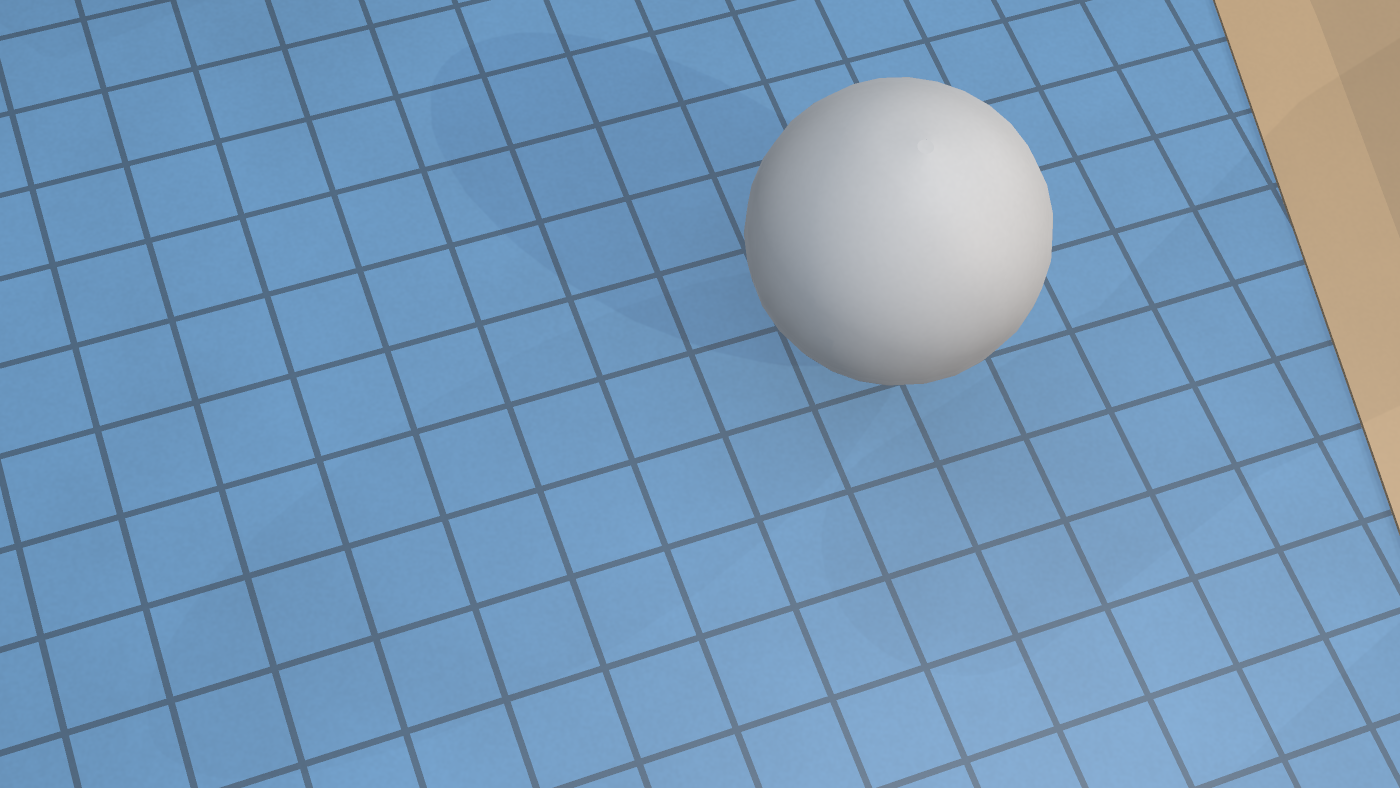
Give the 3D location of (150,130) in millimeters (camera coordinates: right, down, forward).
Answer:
(-87, -42, 332)

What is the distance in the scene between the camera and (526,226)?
1.081ft

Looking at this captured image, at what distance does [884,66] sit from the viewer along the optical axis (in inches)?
13.76

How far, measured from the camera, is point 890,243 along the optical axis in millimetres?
286

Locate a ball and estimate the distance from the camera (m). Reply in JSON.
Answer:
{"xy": [898, 231], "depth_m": 0.286}

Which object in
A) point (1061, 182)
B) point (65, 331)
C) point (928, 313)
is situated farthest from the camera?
point (1061, 182)

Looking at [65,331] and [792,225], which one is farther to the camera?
[65,331]

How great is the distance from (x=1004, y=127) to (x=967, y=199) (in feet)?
0.055

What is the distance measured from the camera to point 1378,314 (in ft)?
1.099

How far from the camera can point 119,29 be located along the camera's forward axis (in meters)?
0.340

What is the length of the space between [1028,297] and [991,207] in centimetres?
1.7

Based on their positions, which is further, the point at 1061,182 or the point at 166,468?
the point at 1061,182

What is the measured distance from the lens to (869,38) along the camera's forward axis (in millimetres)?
352

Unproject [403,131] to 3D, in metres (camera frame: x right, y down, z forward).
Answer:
(-0.047, -0.042, 0.336)

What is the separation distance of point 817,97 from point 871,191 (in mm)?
63

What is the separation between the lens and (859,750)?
0.969ft

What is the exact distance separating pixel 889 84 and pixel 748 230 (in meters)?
0.029

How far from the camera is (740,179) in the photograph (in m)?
0.337
